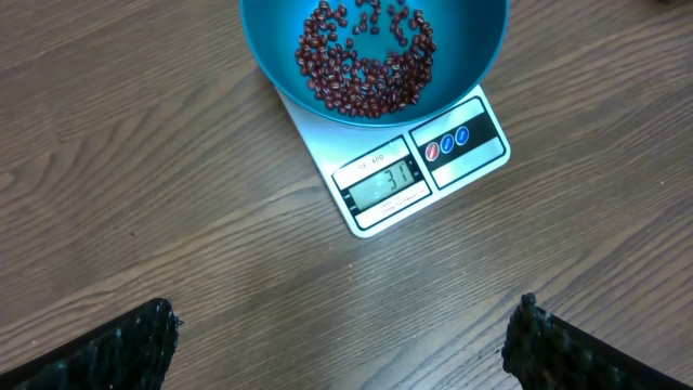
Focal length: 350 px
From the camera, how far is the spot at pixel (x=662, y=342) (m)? 0.299 metres
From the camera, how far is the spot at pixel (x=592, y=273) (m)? 0.303 metres
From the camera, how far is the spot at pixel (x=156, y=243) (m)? 0.302 metres
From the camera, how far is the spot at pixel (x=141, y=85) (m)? 0.316 metres
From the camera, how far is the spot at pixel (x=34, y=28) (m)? 0.321 metres
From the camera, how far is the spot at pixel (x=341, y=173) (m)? 0.289 metres
